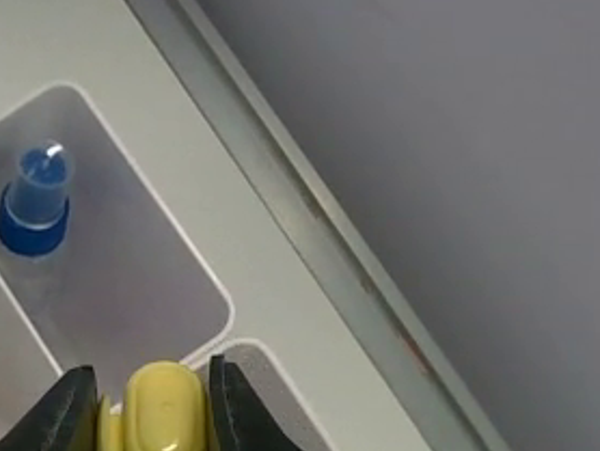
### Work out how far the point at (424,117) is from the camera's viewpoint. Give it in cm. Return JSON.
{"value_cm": 43.3}

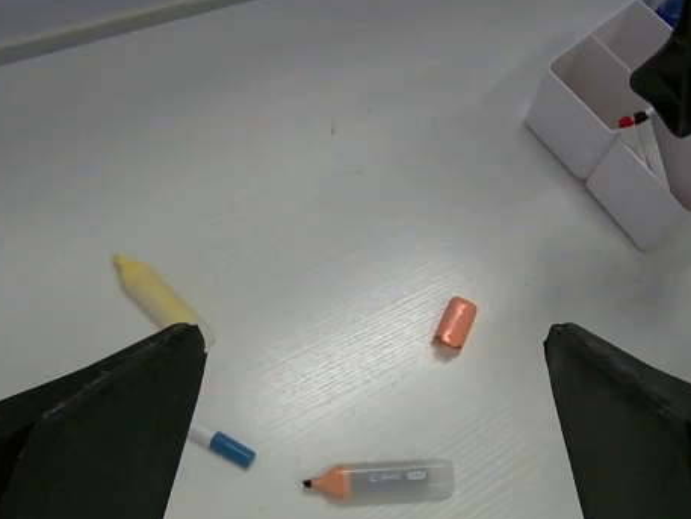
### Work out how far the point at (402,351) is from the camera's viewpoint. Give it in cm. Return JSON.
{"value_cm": 45.2}

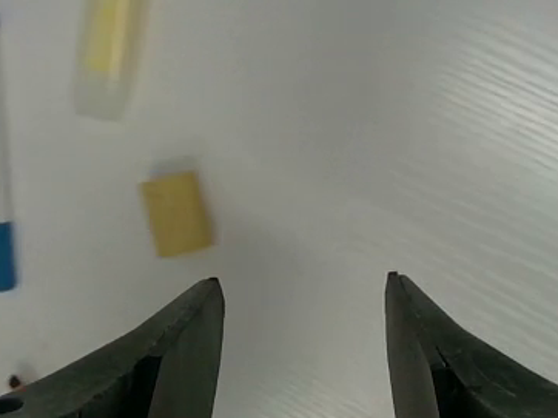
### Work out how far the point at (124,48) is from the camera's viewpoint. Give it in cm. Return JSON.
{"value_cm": 25.1}

